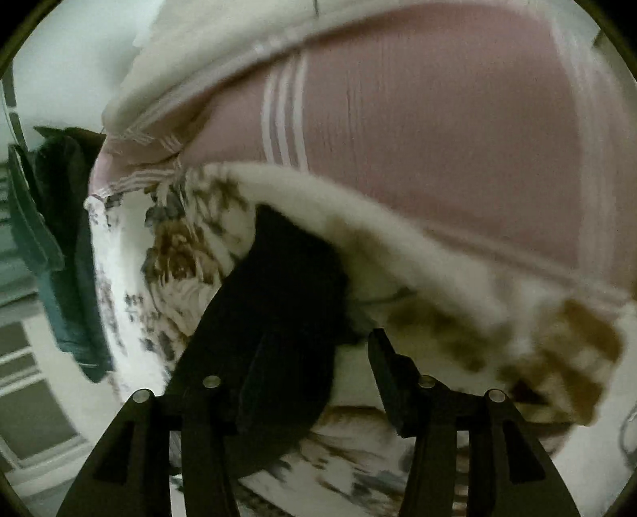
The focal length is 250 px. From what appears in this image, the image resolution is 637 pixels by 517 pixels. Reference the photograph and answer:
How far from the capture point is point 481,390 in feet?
0.28

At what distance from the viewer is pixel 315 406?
0.12m

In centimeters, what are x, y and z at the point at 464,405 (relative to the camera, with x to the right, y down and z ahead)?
(4.8, 4.8, 5.9)

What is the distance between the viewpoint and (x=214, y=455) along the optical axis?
0.04m

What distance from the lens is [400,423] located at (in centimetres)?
6.1

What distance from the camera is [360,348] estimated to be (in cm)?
11.1

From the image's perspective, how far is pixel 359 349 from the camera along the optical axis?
0.365 feet

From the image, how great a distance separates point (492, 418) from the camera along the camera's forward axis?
47mm

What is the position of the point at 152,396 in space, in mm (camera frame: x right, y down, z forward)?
(-57, 47, 61)

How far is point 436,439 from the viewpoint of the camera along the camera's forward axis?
45 mm

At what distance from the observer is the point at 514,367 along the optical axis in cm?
7.6

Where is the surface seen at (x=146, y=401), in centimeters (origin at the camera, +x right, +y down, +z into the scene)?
(-5.7, 4.7, 5.6)
